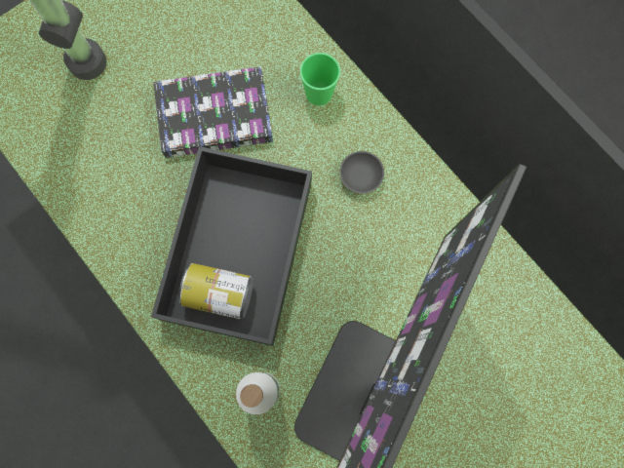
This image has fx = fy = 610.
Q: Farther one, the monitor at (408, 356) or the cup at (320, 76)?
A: The cup
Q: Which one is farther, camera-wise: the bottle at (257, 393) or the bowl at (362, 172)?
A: The bowl
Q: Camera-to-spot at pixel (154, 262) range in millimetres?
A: 1078 millimeters
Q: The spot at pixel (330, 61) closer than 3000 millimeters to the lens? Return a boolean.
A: True
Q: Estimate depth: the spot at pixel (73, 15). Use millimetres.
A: 1018 millimeters
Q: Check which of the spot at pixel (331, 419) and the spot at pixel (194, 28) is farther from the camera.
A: The spot at pixel (194, 28)
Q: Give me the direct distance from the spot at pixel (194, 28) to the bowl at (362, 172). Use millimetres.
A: 434 millimeters
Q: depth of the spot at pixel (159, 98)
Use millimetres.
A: 1111 millimeters
